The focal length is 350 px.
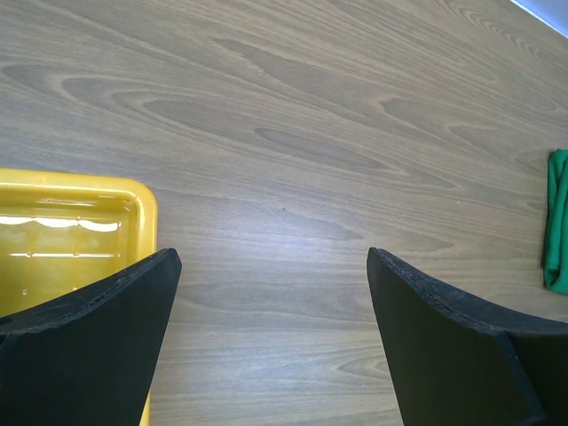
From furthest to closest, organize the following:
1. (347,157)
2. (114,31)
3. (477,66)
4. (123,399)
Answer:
1. (477,66)
2. (347,157)
3. (114,31)
4. (123,399)

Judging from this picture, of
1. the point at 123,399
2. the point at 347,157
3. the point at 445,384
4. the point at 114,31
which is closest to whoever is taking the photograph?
the point at 445,384

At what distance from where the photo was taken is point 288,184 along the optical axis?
1.070ft

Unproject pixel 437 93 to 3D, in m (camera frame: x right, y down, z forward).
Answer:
(0.187, -0.153, 0.425)

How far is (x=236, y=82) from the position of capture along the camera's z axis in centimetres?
31.2

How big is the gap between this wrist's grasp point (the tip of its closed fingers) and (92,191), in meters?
0.126

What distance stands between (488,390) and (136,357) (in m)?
0.097

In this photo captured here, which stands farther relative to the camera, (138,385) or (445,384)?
(138,385)

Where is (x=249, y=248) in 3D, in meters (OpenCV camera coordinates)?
(-0.032, 0.027, 0.304)

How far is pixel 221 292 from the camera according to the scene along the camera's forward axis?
29.0 cm

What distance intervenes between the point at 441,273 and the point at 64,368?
0.398 meters

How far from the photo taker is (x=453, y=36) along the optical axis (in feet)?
1.466

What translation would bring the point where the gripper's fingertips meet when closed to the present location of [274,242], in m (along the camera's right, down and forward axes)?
(-0.005, 0.006, 0.165)

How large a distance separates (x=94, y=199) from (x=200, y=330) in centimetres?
13.1

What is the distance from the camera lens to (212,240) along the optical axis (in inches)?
11.45

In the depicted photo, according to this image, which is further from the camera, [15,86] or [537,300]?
[537,300]

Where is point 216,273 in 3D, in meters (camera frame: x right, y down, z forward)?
(-0.058, 0.047, 0.290)

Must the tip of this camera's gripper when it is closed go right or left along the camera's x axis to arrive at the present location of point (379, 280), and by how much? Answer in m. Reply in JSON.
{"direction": "right", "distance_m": 0.042}

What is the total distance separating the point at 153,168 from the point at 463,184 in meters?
0.361

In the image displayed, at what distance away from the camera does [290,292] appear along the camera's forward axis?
0.317 m

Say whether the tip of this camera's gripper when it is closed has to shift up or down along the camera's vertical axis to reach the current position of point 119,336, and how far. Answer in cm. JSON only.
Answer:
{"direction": "down", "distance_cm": 1.8}

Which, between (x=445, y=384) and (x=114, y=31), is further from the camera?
(x=114, y=31)

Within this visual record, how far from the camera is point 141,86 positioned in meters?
0.277

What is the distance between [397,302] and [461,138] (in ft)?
1.286

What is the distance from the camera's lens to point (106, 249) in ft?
0.839

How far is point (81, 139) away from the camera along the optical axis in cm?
25.6

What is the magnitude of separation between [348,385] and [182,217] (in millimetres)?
224
